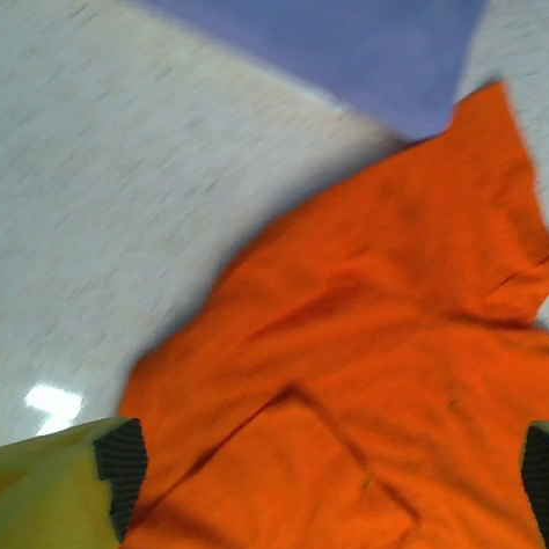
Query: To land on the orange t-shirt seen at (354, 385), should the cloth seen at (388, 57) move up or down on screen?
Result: down
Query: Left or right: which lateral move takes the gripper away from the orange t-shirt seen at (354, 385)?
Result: left
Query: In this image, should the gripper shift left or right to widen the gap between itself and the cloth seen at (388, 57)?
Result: left
